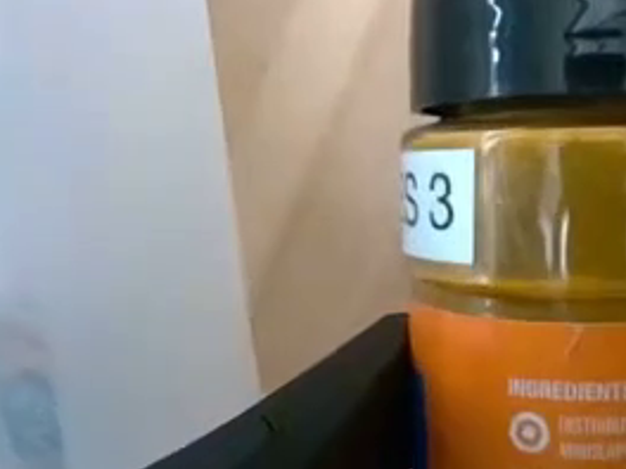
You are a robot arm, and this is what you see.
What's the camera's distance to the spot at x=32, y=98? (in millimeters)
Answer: Approximately 142 millimeters.
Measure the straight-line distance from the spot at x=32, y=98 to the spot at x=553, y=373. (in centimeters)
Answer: Somewhere around 10.3 centimeters.
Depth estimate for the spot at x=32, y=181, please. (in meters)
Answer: About 0.142 meters from the camera.
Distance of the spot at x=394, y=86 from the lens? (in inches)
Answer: The camera is 4.9 inches from the spot at x=394, y=86.
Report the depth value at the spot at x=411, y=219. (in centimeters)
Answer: The depth is 8.9 centimeters.
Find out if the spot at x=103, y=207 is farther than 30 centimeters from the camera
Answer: no
